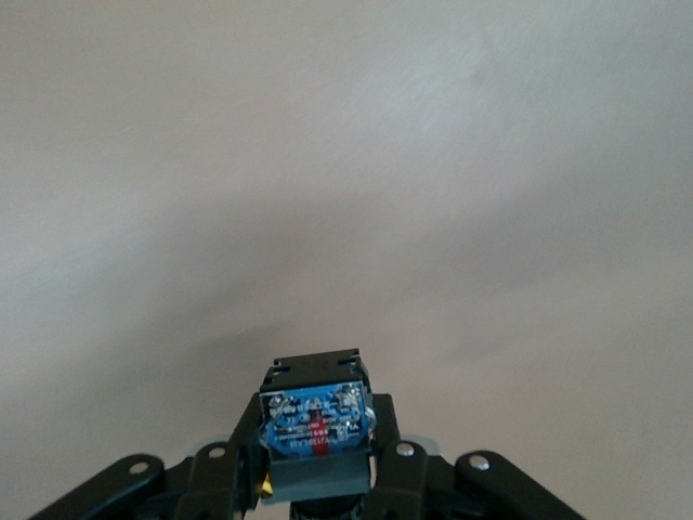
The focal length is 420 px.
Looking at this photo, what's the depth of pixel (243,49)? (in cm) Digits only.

22.8

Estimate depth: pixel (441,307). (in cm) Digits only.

26.4

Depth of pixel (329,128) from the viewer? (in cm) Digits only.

23.9

